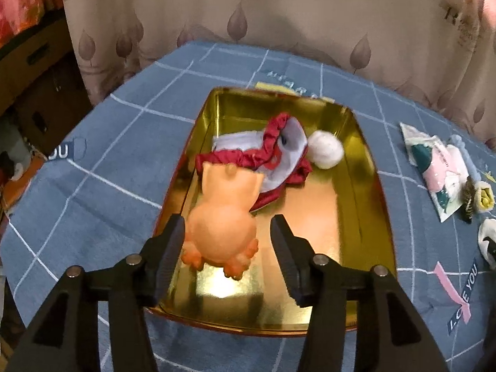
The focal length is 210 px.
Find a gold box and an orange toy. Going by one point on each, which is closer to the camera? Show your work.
Gold box: at (338, 210), depth ≈ 18.9 cm
Orange toy: at (221, 230), depth ≈ 13.5 cm
Depths: 13.5 < 18.9
Closer: orange toy
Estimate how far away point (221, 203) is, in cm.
14.4
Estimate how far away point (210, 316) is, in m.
0.130
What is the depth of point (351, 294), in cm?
6.0
